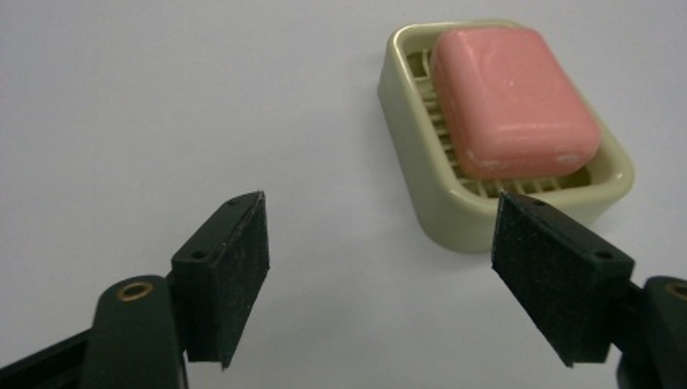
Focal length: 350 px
Q: Tell me the width of the pink soap bar in the real world. Tell me briefly.
A: Looks like 0.055m.
